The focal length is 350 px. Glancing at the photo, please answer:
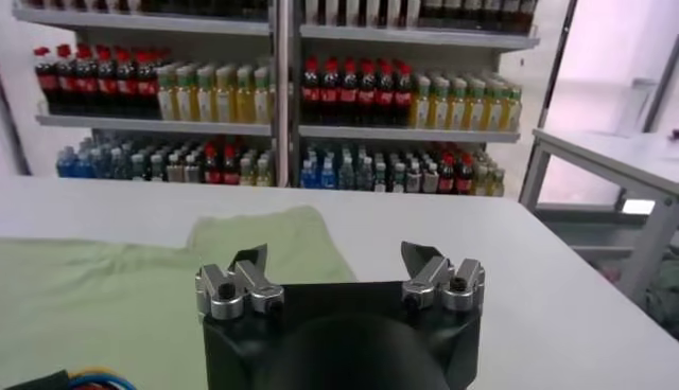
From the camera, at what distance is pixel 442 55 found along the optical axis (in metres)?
1.533

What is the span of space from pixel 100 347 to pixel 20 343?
6.4 cm

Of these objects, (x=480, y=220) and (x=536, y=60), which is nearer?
(x=480, y=220)

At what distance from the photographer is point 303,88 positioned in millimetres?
1289

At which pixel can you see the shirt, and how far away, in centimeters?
[128,287], 35.0 centimeters

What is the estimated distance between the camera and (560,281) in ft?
1.295

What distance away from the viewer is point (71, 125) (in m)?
1.287

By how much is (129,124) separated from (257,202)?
1.053 meters

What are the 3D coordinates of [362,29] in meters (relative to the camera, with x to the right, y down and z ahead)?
(0.067, -0.585, 1.210)

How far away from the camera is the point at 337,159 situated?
1.507 meters

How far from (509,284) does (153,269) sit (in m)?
0.395

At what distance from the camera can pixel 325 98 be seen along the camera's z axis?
4.308 feet

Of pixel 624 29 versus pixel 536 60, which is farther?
pixel 624 29

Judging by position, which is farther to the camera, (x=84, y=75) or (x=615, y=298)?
(x=84, y=75)

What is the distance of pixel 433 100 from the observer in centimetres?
131.1

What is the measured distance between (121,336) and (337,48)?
1.408 meters

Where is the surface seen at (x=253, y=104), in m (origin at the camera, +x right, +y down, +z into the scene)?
(-0.343, -0.350, 1.318)

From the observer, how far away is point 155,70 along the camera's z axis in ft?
4.143
